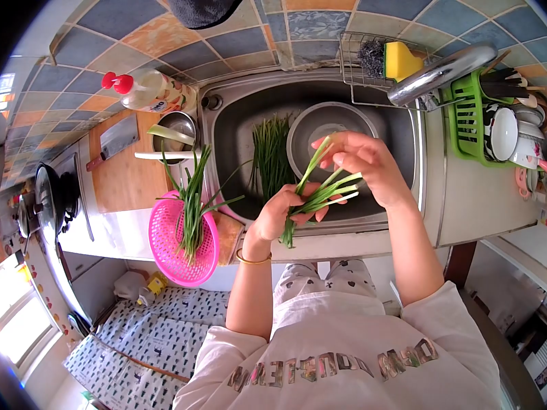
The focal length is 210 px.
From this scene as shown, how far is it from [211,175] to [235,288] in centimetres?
28.9

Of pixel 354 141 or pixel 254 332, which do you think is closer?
pixel 354 141

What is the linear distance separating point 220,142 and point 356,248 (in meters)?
0.512

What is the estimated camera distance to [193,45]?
271 millimetres

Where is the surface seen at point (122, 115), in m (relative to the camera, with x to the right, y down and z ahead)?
(-0.467, -0.273, 0.475)

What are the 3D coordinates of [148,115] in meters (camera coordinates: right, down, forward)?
(-0.347, -0.245, 0.467)

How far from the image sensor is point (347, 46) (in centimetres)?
29.0

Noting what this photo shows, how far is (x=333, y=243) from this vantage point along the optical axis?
0.519m

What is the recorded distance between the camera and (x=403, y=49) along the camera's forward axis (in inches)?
8.45

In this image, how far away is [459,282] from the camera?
1217mm

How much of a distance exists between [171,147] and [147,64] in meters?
0.223

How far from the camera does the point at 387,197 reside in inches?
9.29

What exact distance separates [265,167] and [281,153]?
0.065 meters

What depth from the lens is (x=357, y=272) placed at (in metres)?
0.586

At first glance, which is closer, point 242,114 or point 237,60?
point 237,60

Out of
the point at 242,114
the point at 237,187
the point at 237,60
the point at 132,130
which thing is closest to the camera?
the point at 237,60

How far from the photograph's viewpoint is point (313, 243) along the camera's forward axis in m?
0.526

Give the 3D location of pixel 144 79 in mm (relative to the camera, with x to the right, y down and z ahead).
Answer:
(-263, -249, 305)

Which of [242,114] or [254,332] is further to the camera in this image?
[242,114]

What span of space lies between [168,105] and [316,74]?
1.107ft

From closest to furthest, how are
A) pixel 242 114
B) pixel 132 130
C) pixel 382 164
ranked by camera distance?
pixel 382 164 → pixel 132 130 → pixel 242 114

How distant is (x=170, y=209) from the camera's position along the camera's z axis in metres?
0.512

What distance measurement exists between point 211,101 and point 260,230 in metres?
0.328
